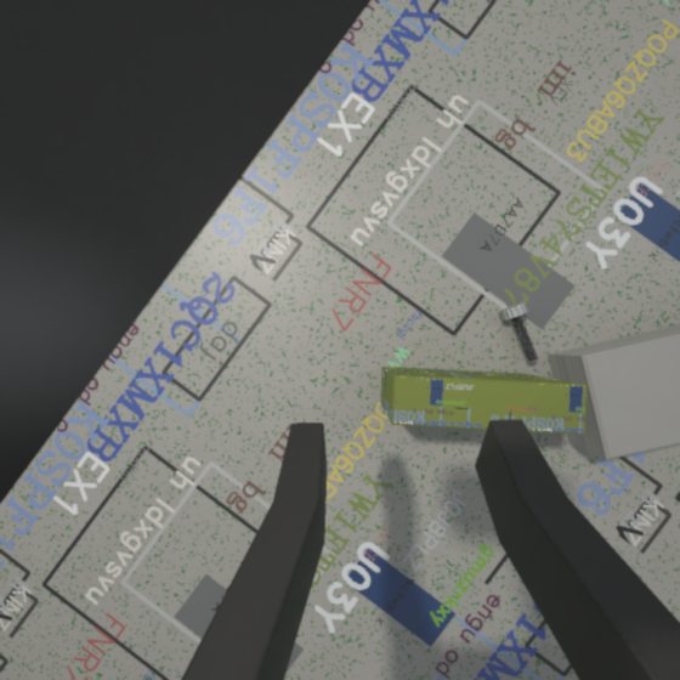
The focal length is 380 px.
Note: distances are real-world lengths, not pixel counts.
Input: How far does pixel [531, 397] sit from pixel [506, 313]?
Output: 2.5 inches
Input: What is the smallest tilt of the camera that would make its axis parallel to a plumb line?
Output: 1 deg
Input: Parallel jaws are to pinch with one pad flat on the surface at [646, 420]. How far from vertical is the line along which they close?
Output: 0 deg
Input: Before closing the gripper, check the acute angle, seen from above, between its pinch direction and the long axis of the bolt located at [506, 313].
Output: 69 deg
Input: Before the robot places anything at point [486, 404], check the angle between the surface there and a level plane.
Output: 0 deg
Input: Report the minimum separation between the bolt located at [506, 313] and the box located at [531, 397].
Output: 0.3 inches
